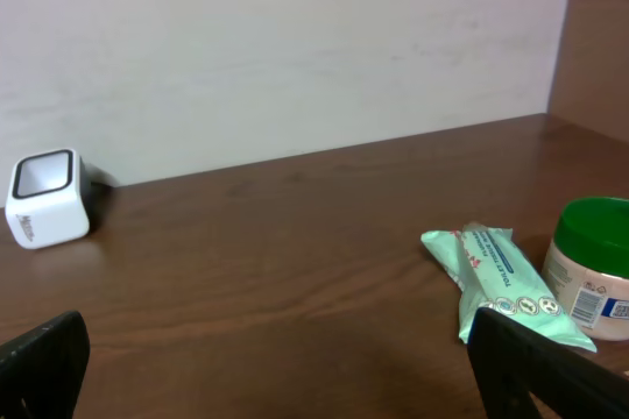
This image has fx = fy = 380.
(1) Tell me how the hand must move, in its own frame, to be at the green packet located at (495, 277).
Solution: The hand-frame displacement from the fingertips to the green packet located at (495, 277) is 168 mm to the right, 96 mm down and 168 mm forward.
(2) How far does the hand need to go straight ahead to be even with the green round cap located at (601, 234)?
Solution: I'd say 149 mm.
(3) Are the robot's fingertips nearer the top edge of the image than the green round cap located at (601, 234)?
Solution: No.
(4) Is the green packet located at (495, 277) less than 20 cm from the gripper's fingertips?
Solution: No.
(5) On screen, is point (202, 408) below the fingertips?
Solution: Yes.
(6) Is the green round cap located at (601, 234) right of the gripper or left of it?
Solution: I'd say right.
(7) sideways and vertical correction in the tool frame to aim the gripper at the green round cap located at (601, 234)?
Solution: Move the gripper 217 mm to the right and 48 mm down.
